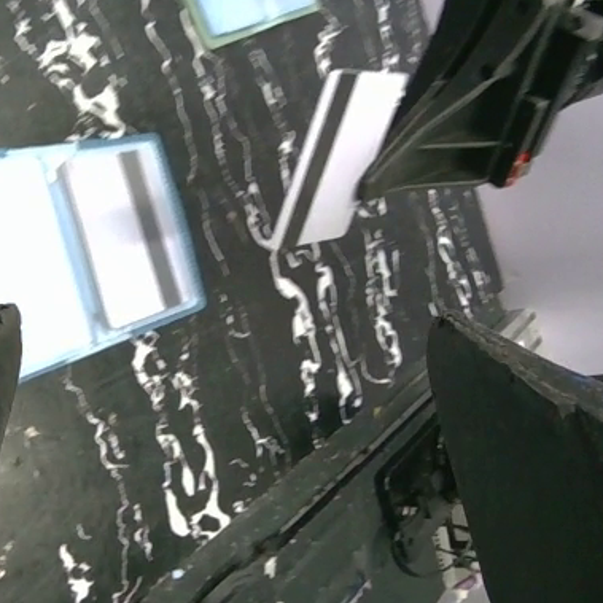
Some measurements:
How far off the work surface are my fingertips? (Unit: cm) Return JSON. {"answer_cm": 17.7}
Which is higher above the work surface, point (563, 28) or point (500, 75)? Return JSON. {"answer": "point (563, 28)"}
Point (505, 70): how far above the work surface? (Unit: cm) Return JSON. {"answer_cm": 18.0}
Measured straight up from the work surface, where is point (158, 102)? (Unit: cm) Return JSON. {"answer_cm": 0.0}
